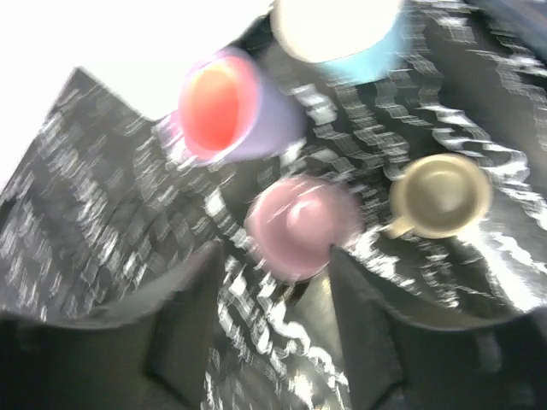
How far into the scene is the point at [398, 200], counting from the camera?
~286mm
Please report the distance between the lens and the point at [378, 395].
~80mm
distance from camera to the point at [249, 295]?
~418mm
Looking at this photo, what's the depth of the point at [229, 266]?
~429mm
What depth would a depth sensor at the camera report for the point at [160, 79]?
~392mm
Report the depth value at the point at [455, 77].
~301mm
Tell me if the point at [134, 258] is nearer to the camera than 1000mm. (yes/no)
yes
